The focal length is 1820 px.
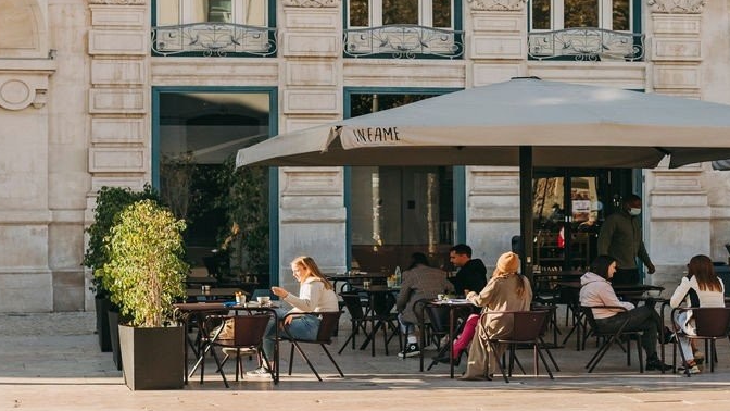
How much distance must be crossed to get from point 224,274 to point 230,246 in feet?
1.26

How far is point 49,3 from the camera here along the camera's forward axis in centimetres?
2357

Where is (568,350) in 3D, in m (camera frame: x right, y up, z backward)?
(1.97, -1.41, -17.60)

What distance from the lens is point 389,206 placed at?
24680mm

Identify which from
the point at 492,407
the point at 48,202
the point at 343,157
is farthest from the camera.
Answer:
the point at 48,202

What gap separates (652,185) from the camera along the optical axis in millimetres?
25030

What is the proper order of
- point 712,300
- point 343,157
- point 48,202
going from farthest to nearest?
point 48,202 → point 343,157 → point 712,300

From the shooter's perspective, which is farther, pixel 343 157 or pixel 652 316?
pixel 343 157

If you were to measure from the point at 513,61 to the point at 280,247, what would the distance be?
402cm

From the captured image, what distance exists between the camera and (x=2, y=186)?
2339cm

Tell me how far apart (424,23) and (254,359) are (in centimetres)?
909

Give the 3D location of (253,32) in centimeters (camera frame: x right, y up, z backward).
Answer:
(-148, 230, -2424)

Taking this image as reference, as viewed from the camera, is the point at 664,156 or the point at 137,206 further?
the point at 664,156

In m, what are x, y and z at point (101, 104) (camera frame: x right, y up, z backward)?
(-3.40, 1.30, -23.75)

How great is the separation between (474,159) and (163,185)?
6030 mm

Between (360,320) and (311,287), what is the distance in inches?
71.4

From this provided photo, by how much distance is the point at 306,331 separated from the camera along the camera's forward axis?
51.4ft

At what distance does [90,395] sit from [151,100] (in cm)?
1029

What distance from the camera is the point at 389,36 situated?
24524mm

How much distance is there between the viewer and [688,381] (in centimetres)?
1477

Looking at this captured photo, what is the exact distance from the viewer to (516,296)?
49.4 feet

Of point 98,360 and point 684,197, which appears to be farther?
point 684,197

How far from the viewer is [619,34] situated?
82.3 feet
